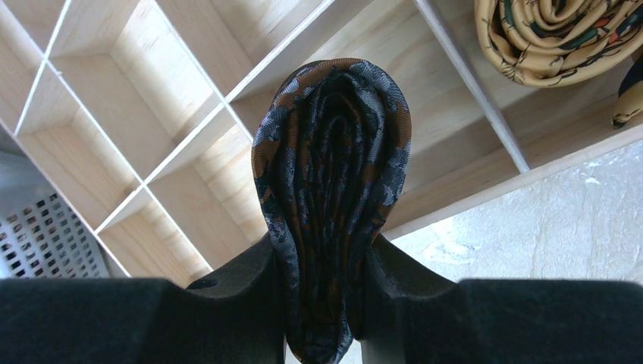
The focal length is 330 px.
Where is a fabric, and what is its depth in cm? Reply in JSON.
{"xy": [331, 147], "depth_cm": 9.7}
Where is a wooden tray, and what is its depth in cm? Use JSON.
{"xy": [141, 80], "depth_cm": 26.3}
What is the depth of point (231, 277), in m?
0.079
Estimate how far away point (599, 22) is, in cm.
10.8
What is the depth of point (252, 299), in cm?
5.7
